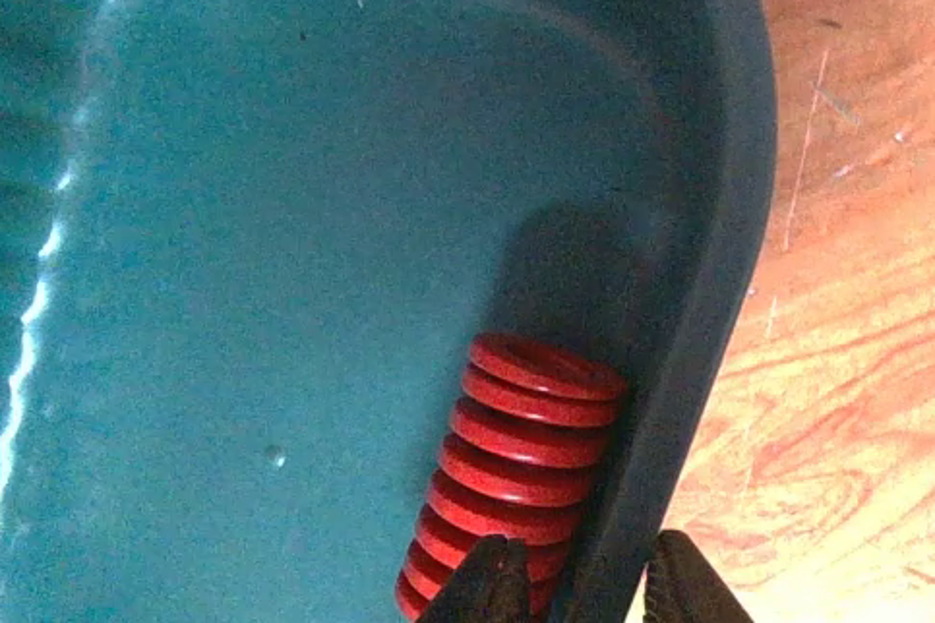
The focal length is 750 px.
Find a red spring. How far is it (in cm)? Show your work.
Position in the image: (537, 411)
Endpoints: (440, 469), (579, 513)
Span in the image = sqrt((579 - 440)^2 + (513 - 469)^2) = 146 px
Actual span ≈ 2.5 cm
Depth = focal length * actual span / span in the image = 750 * 2.5 / 146 = 12.8 cm
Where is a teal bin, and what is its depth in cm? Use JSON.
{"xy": [330, 115], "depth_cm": 15.8}
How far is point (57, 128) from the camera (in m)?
0.17
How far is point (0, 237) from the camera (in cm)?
16.8
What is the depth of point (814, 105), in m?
0.14
